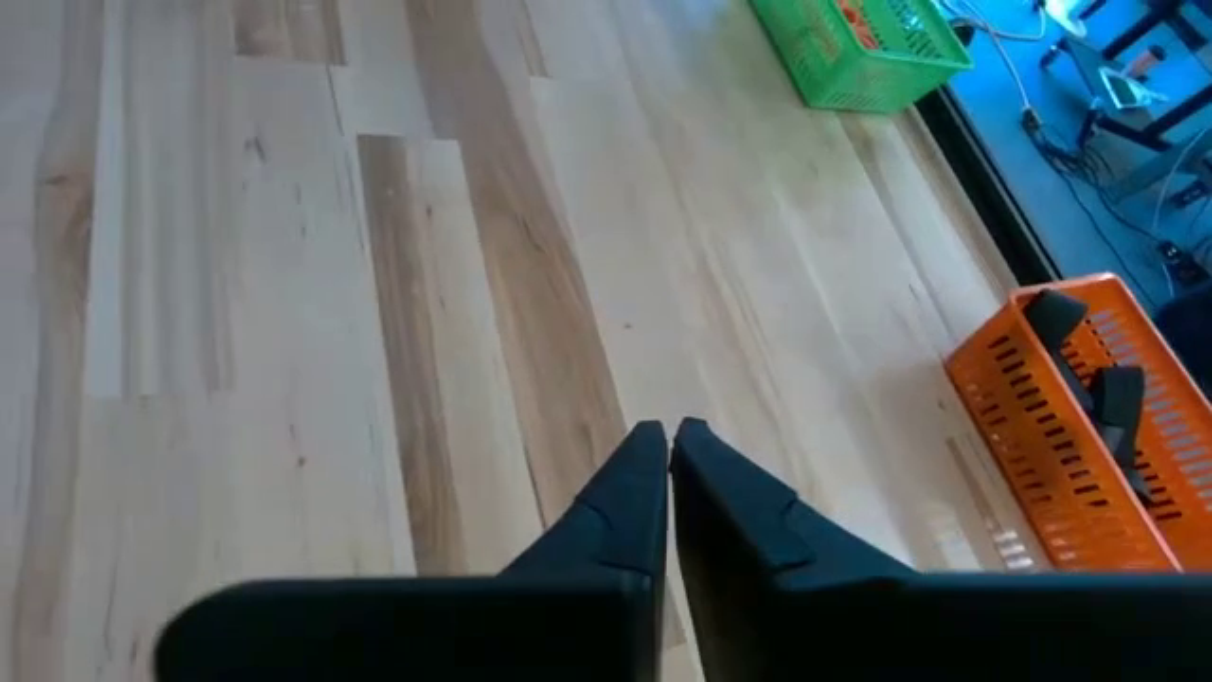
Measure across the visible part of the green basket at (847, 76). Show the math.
Actual span ≈ 12.4 cm
Edges: (783, 56), (968, 56)
Span in the image = 968 − 783 = 185 px
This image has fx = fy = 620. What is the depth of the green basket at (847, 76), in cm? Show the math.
Depth = focal length × actual span / span in the image = 620 × 12.4 / 185 = 41.6 cm
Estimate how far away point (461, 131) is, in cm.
28.6
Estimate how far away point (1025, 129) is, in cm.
258.1
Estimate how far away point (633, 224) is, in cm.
30.2
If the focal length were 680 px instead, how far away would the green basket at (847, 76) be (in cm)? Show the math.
Depth = focal length × actual span / span in the image = 680 × 12.4 / 185 = 45.6 cm
